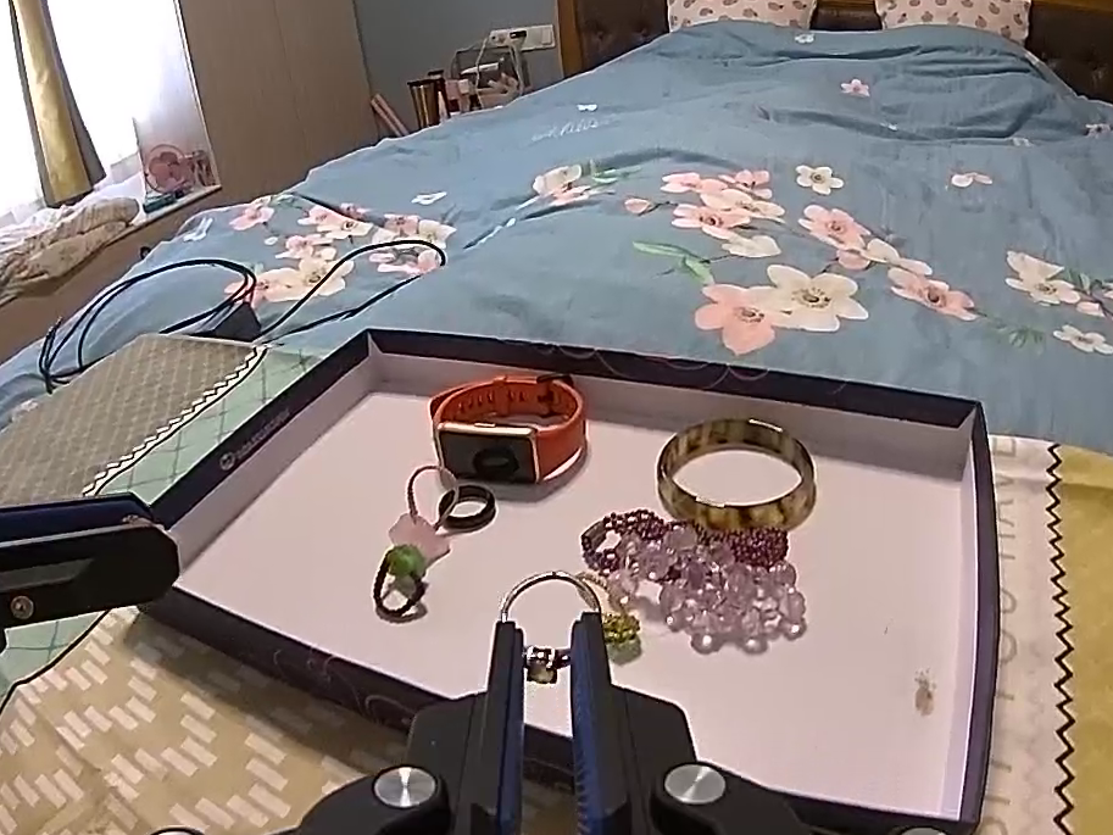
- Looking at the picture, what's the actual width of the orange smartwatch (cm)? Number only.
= 6.2
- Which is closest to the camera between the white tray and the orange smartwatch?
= white tray
